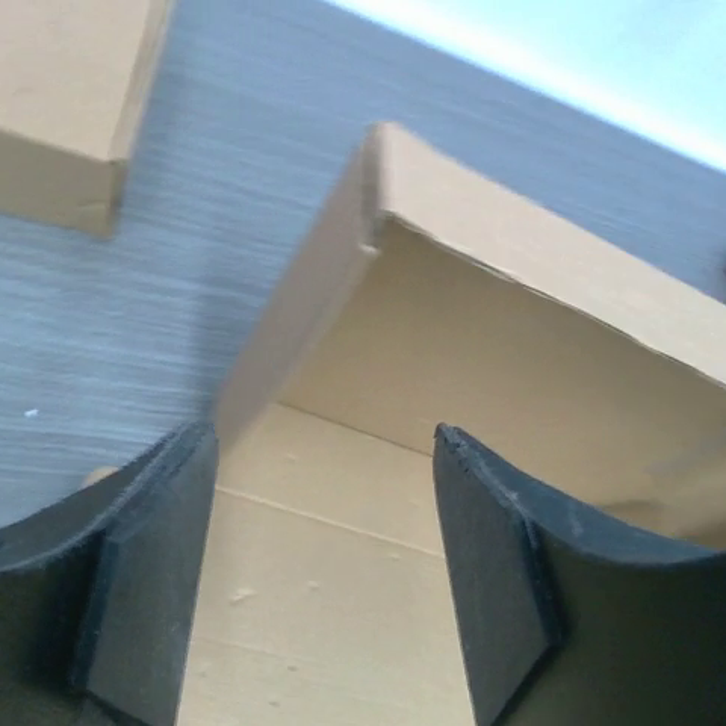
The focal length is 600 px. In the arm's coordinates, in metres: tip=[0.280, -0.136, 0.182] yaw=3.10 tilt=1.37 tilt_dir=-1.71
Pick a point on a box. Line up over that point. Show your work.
Box: pixel (310, 590)
Spot straight below the gripper: (189, 548)
Offset right in the image: about 0.063 m
Offset up in the image: about -0.017 m
Image right, in the arm's axes = (cos(yaw), sin(yaw)) = (cos(3.10), sin(3.10)) = (-0.999, 0.042)
Image up, in the arm's axes = (-sin(yaw), cos(yaw)) = (-0.042, -0.999)
Move = offset right * image right + offset up * image up = 0.063 * (-0.999, 0.042) + (-0.017) * (-0.042, -0.999) = (-0.062, 0.020) m
New position = tip + move = (0.280, -0.136) + (-0.062, 0.020) = (0.218, -0.116) m
Length of the move = sqrt((-0.062)^2 + 0.020^2) = 0.065 m
Lined up before the move (within 0.02 m)? 0.065 >= 0.02, so no
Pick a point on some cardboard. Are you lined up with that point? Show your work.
Cardboard: pixel (5, 106)
Spot straight below the gripper: (189, 548)
Offset right in the image: about -0.117 m
Offset up in the image: about 0.181 m
Image right, in the arm's axes = (cos(yaw), sin(yaw)) = (cos(3.10), sin(3.10)) = (-0.999, 0.042)
Image up, in the arm's axes = (-sin(yaw), cos(yaw)) = (-0.042, -0.999)
Move = offset right * image right + offset up * image up = -0.117 * (-0.999, 0.042) + 0.181 * (-0.042, -0.999) = (0.109, -0.186) m
New position = tip + move = (0.280, -0.136) + (0.109, -0.186) = (0.389, -0.322) m
Length of the move = sqrt(0.109^2 + (-0.186)^2) = 0.216 m
Lined up (within 0.02 m)? 0.216 >= 0.02, so no
